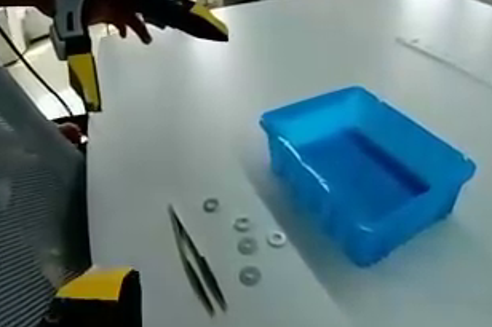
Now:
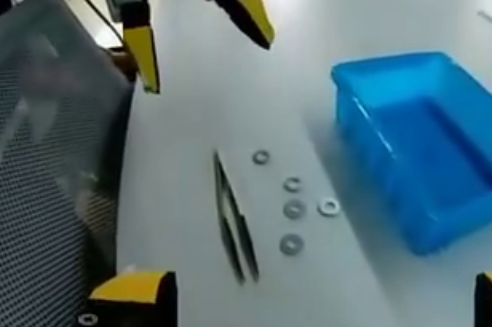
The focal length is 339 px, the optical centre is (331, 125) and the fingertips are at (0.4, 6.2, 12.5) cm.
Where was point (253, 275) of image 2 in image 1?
[221, 306]
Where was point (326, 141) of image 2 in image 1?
[265, 182]
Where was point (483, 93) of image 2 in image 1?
[399, 116]
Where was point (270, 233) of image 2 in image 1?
[230, 269]
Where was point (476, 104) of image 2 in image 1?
[396, 127]
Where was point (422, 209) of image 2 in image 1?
[355, 225]
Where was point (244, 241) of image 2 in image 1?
[207, 278]
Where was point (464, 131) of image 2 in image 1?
[387, 152]
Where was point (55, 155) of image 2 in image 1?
[25, 228]
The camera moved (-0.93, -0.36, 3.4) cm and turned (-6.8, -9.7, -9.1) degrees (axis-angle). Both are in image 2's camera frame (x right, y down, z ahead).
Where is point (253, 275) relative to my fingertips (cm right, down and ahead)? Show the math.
Match in image 1: (221, 306)
Lens distortion: too large to triangulate
Estimated depth ~ 19.3 cm
Right of the camera ~ -4.9 cm
Down from the camera ~ 9.4 cm
From the fingertips = (right, down, depth) - fingertips = (-4.9, 9.4, 19.3) - (0.4, 6.2, 12.5) = (-5.3, 3.2, 6.8) cm
If I closed now, would that point be between the fingertips? no
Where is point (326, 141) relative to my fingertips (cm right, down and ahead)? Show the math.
Match in image 1: (265, 182)
Lens distortion: small
Without the rotation = (265, 182) rotated by (6.8, 9.7, 9.1) degrees = (319, 134)
Shift in x = 319 - 326 = -7 px, too small to triangulate
Estimated depth ~ 28.9 cm
Right of the camera = (x - centre x) * depth / focal length = (326 - 331) * 28.9 / 339 = -0.4 cm
Down from the camera = (y - centre y) * depth / focal length = (141 - 125) * 28.9 / 339 = 1.4 cm
From the fingertips = (right, down, depth) - fingertips = (-0.4, 1.4, 28.9) - (0.4, 6.2, 12.5) = (-0.8, -4.8, 16.4) cm
If I closed now, would that point be between the fingertips? no
